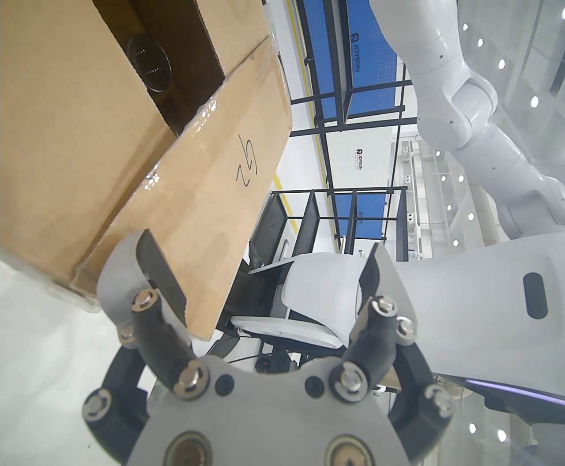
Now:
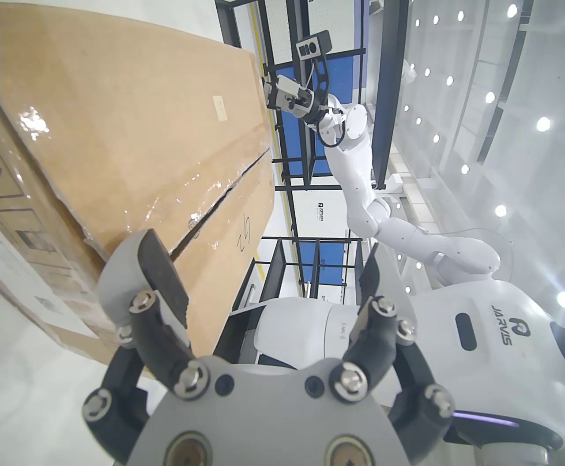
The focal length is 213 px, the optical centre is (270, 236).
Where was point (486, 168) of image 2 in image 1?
[559, 100]
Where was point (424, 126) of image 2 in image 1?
[487, 49]
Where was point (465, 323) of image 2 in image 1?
[535, 285]
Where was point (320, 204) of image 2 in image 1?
[359, 150]
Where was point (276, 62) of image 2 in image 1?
out of view
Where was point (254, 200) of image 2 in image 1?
[263, 133]
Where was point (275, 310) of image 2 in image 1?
[303, 267]
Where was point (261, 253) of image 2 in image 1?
[293, 208]
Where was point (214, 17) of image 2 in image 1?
out of view
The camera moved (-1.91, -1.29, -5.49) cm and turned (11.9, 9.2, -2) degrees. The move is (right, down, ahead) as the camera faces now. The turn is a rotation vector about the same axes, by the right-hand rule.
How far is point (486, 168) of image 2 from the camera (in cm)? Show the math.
In image 1: (559, 100)
Lens distortion: too large to triangulate
Depth ≈ 344.1 cm
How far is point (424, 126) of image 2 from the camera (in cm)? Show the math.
In image 1: (487, 49)
Lens distortion: too large to triangulate
Depth ≈ 480.0 cm
